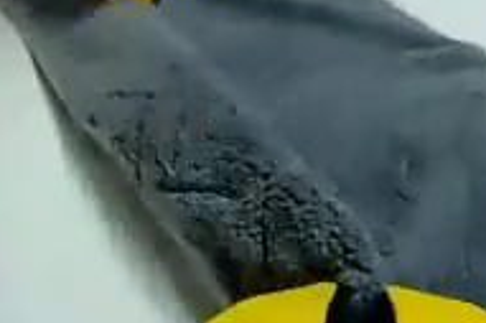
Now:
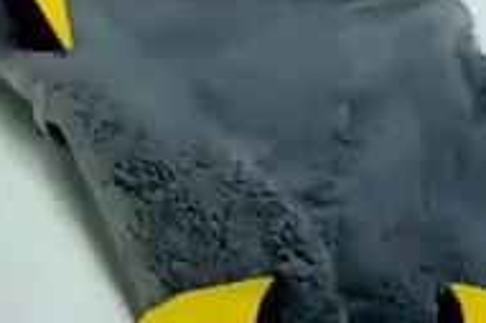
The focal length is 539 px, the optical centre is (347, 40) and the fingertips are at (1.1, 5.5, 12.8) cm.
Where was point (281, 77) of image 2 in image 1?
[341, 116]
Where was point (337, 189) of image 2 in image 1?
[392, 241]
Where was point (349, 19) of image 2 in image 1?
[405, 68]
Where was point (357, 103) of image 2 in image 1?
[414, 159]
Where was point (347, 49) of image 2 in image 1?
[403, 99]
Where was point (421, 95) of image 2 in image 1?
[470, 159]
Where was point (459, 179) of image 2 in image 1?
out of view
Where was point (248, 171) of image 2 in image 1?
[319, 197]
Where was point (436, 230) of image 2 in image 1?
[475, 286]
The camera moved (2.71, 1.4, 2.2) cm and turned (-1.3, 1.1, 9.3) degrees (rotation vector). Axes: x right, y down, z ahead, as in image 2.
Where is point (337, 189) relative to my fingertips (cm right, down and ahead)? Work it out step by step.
Match in image 1: (392, 241)
Lens distortion: significant, but it mostly cancels in the depth
Without the rotation = (392, 241) rotated by (1.3, -1.1, -9.3) degrees = (412, 218)
Parallax in x = 412 − 337 = 75 px
Pixels from centre = 412 − 347 = 65 px
Depth = (focal length × move right − pixels from centre × move ahead) ÷ parallax = (539 × 2.71 − 65 × 2.2) ÷ 75 = (1460.69 − 143) ÷ 75 = 1317.69 ÷ 75 = 17.6 cm
Right of the camera = (x − centre x) × depth ÷ focal length = (337 − 347) × 17.6 ÷ 539 = -0.3 cm
Down from the camera = (y − centre y) × depth ÷ focal length = (189 − 40) × 17.6 ÷ 539 = 4.9 cm
From the fingertips = (right, down, depth) − fingertips = (-0.3, 4.9, 17.6) − (1.1, 5.5, 12.8) = (-1.4, -0.6, 4.8) cm
Between the fingers? no
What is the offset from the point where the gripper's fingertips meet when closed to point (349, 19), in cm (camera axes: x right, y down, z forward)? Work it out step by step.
Match in image 1: (405, 68)
Lens distortion: small
Without the rotation = (405, 68) rotated by (1.3, -1.1, -9.3) degrees = (397, 47)
Parallax in x = 397 − 349 = 48 px
Pixels from centre = 397 − 347 = 50 px
Depth = (focal length × move right − pixels from centre × move ahead) ÷ parallax = (539 × 2.71 − 50 × 2.2) ÷ 48 = (1460.69 − 110) ÷ 48 = 1350.69 ÷ 48 = 28.1 cm
Right of the camera = (x − centre x) × depth ÷ focal length = (349 − 347) × 28.1 ÷ 539 = 0.1 cm
Down from the camera = (y − centre y) × depth ÷ focal length = (19 − 40) × 28.1 ÷ 539 = -1.1 cm
From the fingertips = (right, down, depth) − fingertips = (0.1, -1.1, 28.1) − (1.1, 5.5, 12.8) = (-1.0, -6.6, 15.3) cm
Between the fingers? no
